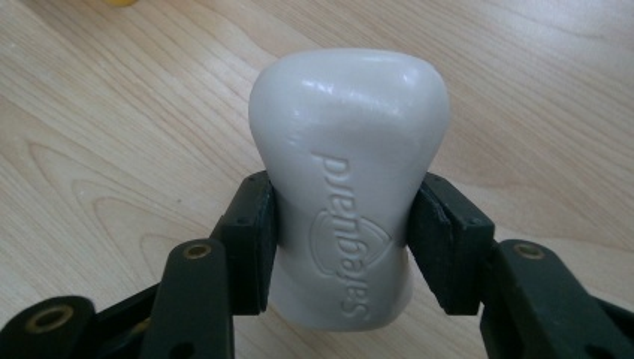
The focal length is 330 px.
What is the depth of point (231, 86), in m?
0.17
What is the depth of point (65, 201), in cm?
15.4
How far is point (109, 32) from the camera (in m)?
0.17
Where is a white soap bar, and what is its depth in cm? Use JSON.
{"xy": [349, 105], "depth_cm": 7.5}
